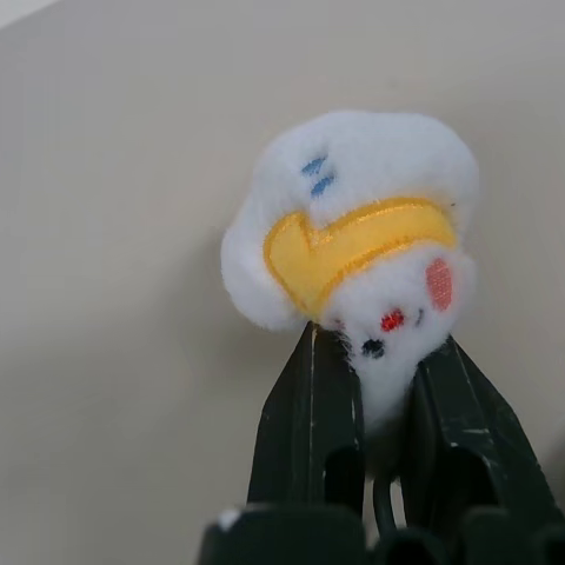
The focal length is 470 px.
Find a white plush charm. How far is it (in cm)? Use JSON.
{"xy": [352, 241], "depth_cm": 7.4}
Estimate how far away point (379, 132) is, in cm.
8.0
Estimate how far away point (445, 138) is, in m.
0.08
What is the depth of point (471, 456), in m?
0.06
